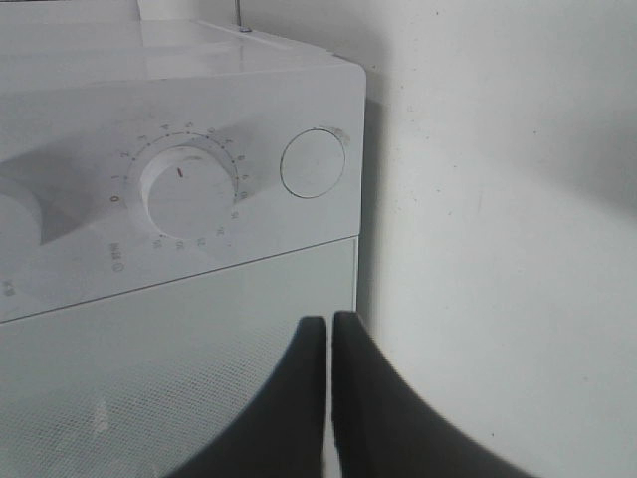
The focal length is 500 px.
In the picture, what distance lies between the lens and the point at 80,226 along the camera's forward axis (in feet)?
0.665

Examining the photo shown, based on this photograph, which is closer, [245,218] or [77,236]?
[77,236]

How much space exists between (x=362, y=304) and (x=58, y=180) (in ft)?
0.625

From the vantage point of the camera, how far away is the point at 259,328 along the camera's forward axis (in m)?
0.265

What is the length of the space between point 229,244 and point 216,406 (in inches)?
3.87

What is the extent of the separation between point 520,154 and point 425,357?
0.127 meters

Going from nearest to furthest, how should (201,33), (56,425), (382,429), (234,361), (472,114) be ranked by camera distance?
(382,429)
(472,114)
(56,425)
(234,361)
(201,33)

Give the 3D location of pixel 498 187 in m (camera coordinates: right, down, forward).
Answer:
(0.070, -0.013, 0.193)

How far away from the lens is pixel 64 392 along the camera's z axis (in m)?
0.230

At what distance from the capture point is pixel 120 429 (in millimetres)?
250

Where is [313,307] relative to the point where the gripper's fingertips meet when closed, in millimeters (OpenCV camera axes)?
(-8, 9, 160)

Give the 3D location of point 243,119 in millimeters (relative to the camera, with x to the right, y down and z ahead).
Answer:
(-32, -44, 216)

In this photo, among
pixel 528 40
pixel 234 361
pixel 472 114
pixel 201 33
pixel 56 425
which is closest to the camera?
pixel 528 40

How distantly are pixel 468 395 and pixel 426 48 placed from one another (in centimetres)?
16.1

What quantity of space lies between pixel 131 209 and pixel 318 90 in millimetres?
97

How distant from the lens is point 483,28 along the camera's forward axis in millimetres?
186

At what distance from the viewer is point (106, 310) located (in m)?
0.223

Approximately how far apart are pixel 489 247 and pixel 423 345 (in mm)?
81

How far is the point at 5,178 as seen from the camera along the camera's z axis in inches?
7.22

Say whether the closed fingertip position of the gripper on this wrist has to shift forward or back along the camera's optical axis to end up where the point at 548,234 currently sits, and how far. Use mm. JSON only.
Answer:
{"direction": "forward", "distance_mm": 60}

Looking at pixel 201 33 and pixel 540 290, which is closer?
pixel 540 290

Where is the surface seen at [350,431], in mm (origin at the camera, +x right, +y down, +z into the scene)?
(5, 33, 79)

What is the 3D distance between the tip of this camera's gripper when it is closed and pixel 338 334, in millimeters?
19

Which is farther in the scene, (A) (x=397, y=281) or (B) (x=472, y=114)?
(A) (x=397, y=281)

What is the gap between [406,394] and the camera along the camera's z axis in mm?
82

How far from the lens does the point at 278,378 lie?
0.088 m

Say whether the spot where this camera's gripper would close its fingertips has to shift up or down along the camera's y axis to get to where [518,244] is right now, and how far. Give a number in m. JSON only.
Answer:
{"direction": "up", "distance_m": 0.030}
